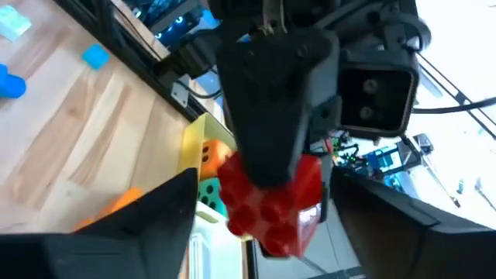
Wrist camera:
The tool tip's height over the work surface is 0.290 m.
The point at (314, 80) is 0.324 m above the work surface.
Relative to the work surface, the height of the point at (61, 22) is 0.000 m.
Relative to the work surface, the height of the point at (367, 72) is 0.352 m.
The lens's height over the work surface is 0.326 m.
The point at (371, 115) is 0.345 m above the work surface.
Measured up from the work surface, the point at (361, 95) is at 0.344 m.
